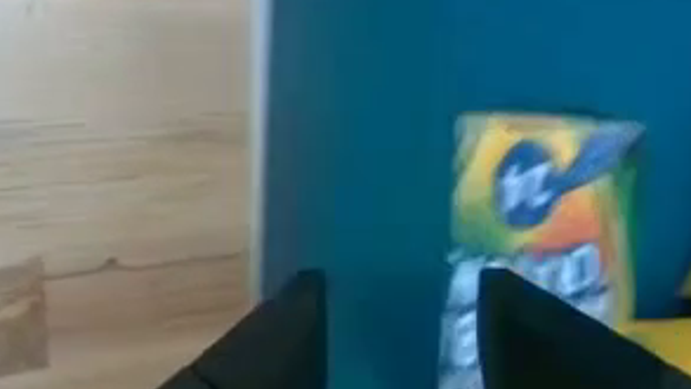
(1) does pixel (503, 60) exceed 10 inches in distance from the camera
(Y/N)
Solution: N
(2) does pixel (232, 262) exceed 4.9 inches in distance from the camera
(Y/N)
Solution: Y
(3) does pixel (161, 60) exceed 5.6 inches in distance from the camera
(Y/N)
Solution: Y
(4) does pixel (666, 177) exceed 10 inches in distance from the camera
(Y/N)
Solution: N
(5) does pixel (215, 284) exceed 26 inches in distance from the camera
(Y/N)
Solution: N
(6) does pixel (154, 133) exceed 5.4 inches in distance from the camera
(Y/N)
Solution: Y
